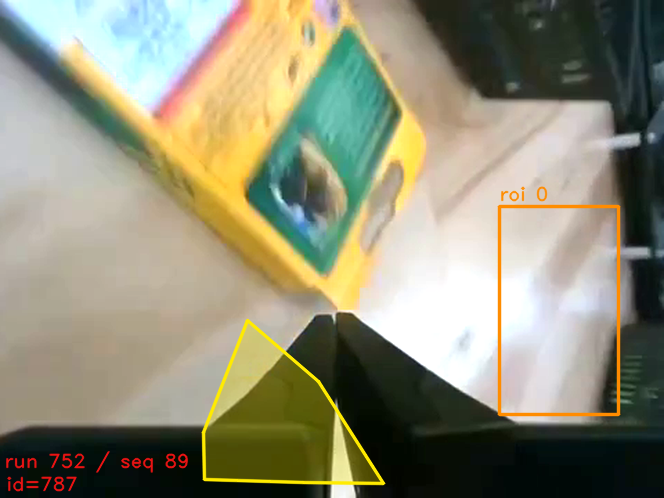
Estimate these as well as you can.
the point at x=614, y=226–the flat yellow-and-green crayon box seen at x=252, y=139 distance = 42.1 cm
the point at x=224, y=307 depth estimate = 10.8 cm
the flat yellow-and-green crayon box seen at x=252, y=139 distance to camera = 9.9 cm
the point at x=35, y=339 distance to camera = 7.6 cm
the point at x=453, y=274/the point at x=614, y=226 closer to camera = the point at x=453, y=274
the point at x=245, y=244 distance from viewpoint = 10.6 cm
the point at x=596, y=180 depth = 37.7 cm
